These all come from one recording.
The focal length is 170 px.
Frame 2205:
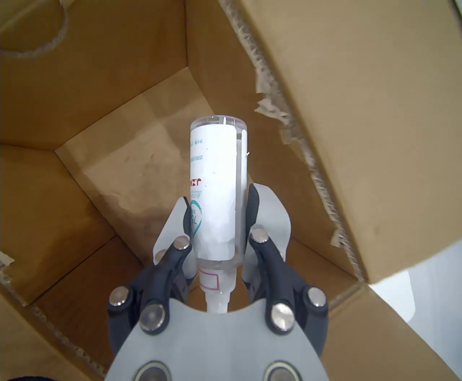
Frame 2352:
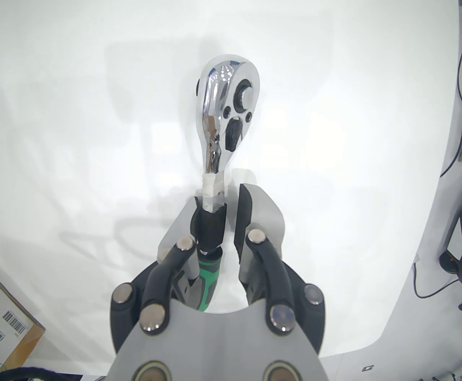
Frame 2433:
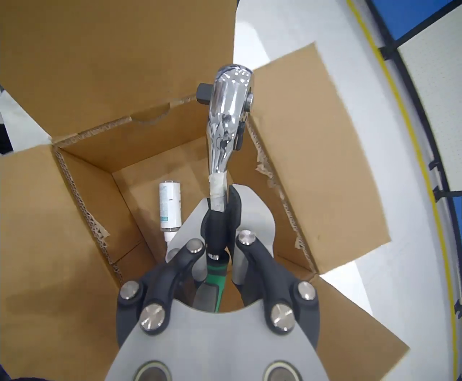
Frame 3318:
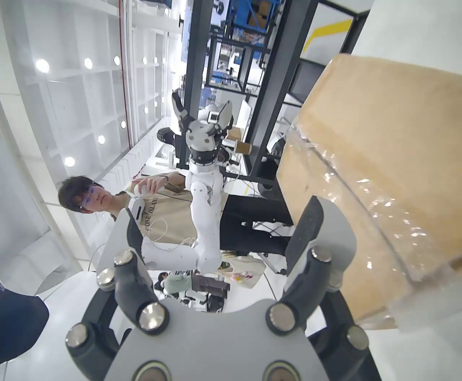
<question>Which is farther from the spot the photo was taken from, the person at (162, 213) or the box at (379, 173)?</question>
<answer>the person</answer>
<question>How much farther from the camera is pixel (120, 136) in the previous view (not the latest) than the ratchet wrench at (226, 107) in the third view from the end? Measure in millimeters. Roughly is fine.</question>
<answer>148 mm</answer>
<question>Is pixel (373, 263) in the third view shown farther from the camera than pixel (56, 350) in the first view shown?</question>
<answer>yes</answer>
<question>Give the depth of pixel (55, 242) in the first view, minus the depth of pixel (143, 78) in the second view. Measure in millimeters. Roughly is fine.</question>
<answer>61 mm</answer>
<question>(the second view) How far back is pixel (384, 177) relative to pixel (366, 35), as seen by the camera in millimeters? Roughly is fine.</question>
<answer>37 mm</answer>
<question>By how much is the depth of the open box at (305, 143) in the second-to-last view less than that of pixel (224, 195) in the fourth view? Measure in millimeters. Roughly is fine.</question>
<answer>719 mm</answer>
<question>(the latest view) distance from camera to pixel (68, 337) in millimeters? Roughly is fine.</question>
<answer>57 mm</answer>
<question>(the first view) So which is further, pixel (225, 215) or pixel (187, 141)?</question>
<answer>pixel (187, 141)</answer>
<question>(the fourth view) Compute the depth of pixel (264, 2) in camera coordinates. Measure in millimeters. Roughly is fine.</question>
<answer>2453 mm</answer>
